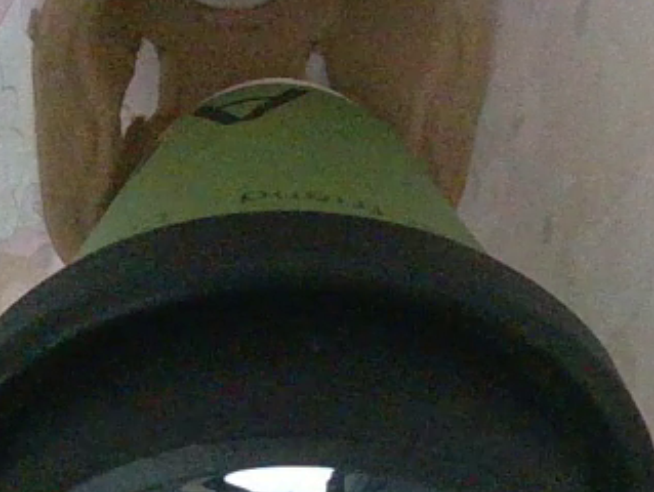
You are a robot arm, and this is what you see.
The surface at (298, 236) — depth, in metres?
The distance between the lens and the surface at (298, 236) is 0.076 m.
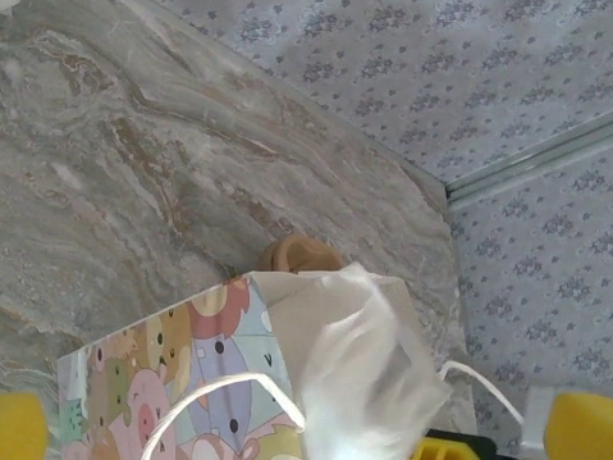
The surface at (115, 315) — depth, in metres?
The distance between the lens and the surface at (115, 315) is 0.448 m.
